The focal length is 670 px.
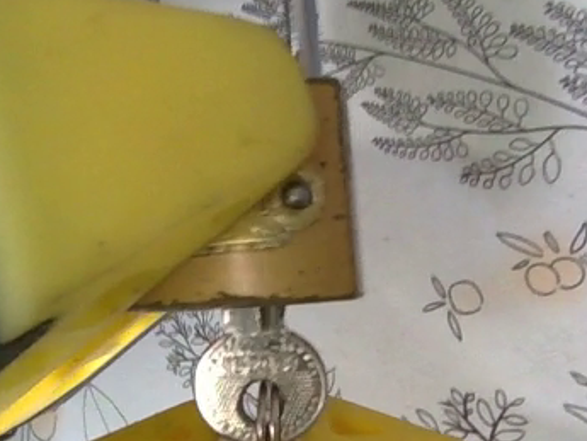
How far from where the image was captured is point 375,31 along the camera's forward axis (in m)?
0.131

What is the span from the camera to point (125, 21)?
62mm

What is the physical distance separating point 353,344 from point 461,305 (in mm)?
21

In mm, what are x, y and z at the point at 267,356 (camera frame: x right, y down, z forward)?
(-3, 16, 78)

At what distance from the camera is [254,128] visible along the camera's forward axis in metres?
0.067

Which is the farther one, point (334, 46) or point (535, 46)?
point (334, 46)

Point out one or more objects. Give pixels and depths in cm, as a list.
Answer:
- padlock (313,213): 7.4 cm
- key (257,377): 7.7 cm

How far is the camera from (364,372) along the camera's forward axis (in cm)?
12.3

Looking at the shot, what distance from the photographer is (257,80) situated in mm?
69

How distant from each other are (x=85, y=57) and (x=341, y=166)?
0.099 feet

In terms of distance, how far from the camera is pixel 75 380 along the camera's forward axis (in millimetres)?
94

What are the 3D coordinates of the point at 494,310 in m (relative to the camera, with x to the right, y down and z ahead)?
(0.033, 0.015, 0.113)

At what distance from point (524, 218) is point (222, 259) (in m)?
0.061

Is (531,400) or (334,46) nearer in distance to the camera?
(531,400)

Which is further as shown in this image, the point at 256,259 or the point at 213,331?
the point at 213,331

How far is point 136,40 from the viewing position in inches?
2.46

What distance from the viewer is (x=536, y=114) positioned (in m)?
0.113
